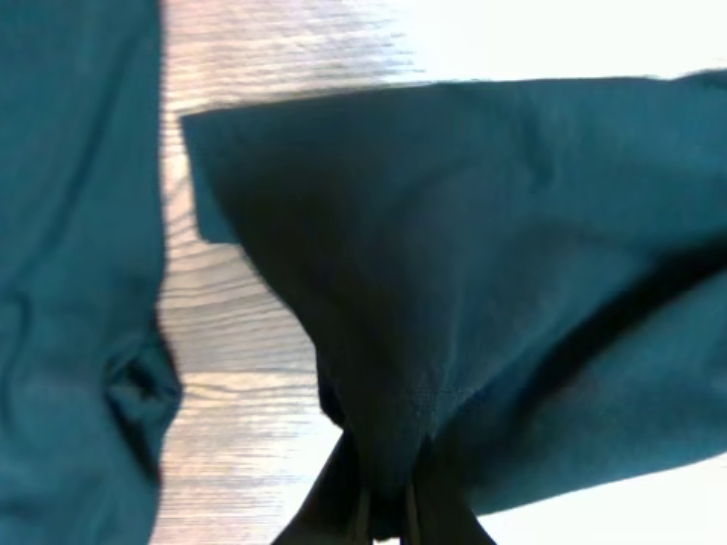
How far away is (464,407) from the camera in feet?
0.96

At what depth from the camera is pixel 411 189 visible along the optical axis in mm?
259

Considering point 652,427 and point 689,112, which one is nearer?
point 689,112

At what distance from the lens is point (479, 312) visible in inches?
10.79

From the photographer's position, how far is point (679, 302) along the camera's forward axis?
10.38 inches

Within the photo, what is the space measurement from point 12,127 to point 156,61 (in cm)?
8.0

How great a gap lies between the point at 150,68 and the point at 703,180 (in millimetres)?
292

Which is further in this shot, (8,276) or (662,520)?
(662,520)

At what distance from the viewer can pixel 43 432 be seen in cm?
29.1

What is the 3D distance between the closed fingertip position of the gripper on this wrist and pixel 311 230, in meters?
0.19

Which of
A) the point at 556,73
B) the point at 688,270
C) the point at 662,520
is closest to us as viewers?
the point at 556,73

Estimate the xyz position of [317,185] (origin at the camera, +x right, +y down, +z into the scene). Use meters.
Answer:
(-0.024, -0.046, 0.264)

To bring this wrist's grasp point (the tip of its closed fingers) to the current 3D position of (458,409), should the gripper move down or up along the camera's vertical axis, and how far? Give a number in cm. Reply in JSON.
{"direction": "down", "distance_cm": 4.9}

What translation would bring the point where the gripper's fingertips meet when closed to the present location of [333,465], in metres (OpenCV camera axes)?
(-0.009, -0.005, -0.021)

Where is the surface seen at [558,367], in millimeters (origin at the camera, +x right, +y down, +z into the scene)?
(115, 56, 283)

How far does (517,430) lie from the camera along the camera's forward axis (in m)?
0.29

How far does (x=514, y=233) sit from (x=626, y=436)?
142 mm

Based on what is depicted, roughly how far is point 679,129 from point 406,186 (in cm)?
14.3

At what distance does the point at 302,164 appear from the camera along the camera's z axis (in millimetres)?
262

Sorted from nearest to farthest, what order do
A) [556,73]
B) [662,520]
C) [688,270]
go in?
[556,73], [688,270], [662,520]

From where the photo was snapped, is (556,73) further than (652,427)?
No

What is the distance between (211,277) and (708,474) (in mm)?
319

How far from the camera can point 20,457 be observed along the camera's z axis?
29.9 centimetres

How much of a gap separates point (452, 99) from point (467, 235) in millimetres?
71

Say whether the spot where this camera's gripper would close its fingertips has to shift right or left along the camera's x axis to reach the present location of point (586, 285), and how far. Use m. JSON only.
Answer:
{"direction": "right", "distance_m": 0.121}

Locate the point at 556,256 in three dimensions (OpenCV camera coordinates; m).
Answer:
(0.107, -0.009, 0.266)

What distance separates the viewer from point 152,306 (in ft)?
0.93
